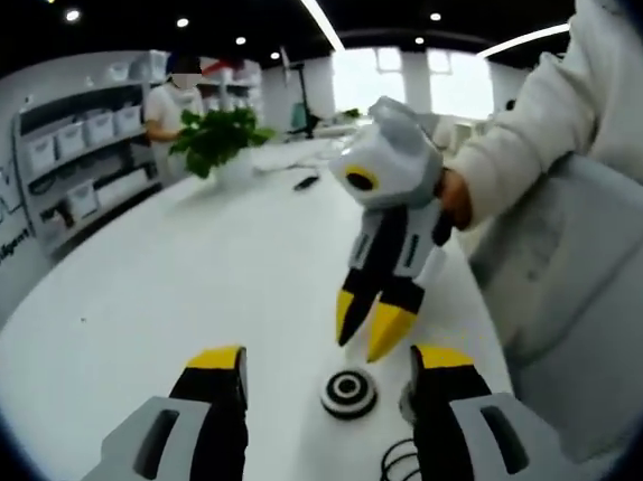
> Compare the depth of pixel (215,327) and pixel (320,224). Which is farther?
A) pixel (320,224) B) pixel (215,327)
A
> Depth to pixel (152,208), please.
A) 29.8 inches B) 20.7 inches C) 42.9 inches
A
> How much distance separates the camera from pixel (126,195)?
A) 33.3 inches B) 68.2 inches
B
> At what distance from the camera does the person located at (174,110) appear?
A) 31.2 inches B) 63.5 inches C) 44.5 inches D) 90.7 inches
C
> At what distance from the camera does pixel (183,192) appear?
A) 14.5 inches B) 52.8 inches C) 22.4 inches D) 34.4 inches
D
